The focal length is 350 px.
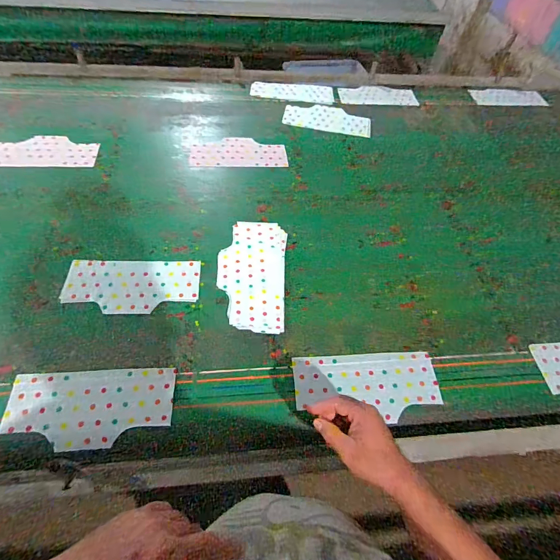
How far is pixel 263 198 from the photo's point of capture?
0.982 m

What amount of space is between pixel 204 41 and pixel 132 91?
34.6 centimetres

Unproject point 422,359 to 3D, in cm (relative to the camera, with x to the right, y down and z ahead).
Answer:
(30.1, 16.8, 74.2)

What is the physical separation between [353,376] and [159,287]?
46.5 centimetres

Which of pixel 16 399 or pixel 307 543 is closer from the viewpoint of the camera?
pixel 307 543

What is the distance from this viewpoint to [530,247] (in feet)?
2.846

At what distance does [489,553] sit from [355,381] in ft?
1.066

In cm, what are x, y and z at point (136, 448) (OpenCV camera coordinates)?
(-25.1, 29.5, 61.5)

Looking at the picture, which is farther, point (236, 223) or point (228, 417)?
point (236, 223)

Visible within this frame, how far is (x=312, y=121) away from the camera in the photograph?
1.224 m

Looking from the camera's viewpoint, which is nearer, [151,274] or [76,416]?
[76,416]

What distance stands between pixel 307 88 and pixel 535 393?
3.992ft

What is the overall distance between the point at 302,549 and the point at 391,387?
400mm

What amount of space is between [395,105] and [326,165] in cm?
44.6

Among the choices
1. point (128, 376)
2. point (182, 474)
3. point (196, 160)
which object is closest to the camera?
point (182, 474)

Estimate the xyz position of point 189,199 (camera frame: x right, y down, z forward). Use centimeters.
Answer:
(-25.0, -22.3, 96.9)

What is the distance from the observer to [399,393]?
2.281 feet

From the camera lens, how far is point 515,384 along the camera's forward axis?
78.9 centimetres

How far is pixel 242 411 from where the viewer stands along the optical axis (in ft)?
2.204

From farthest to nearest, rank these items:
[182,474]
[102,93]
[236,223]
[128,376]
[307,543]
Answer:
[102,93]
[236,223]
[128,376]
[182,474]
[307,543]

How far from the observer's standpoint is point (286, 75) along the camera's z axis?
53.63 inches

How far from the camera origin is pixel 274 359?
28.25 inches

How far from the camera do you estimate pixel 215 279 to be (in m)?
0.807
